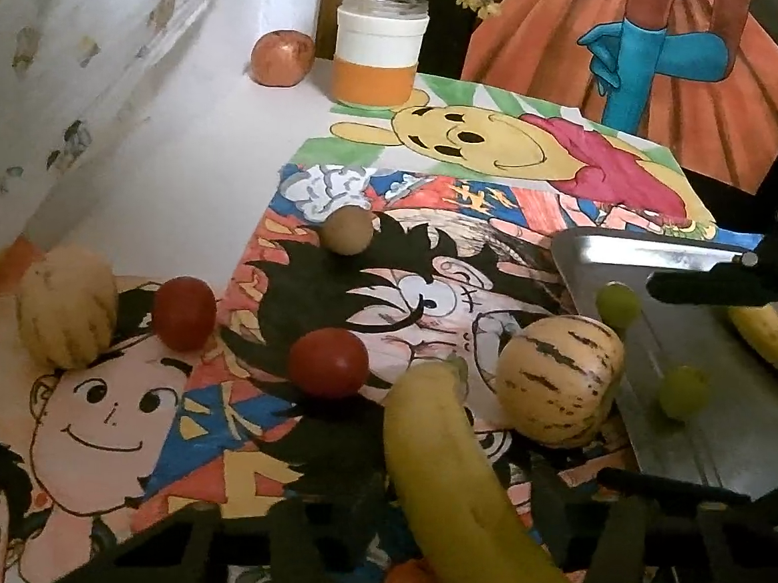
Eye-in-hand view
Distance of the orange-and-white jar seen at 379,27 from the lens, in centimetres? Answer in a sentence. The distance between the lens and the orange-and-white jar seen at 379,27 is 35.8 cm.
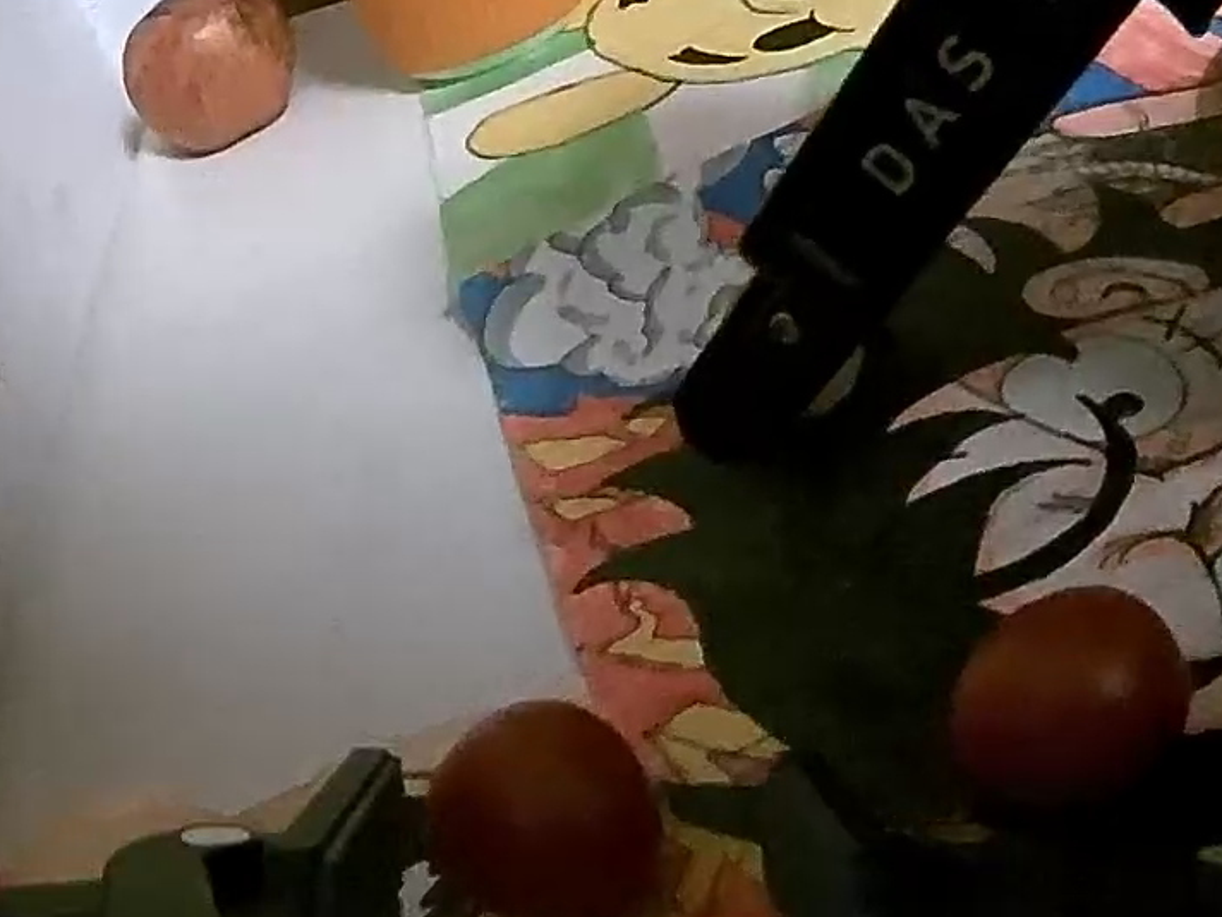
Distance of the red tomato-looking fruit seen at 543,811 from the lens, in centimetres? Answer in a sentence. The distance between the lens and the red tomato-looking fruit seen at 543,811 is 16.1 cm.
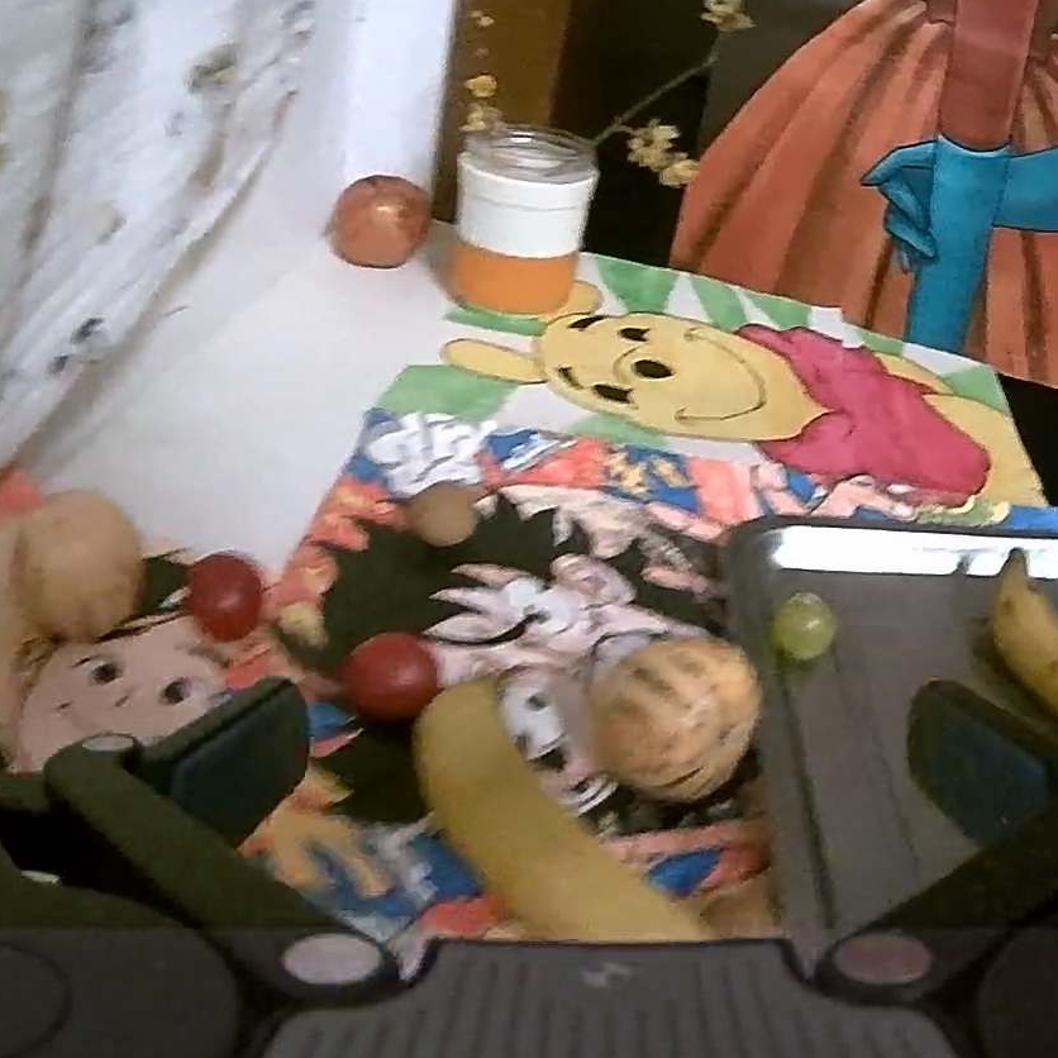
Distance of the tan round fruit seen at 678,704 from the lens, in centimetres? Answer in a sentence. The distance between the lens and the tan round fruit seen at 678,704 is 27.8 cm.
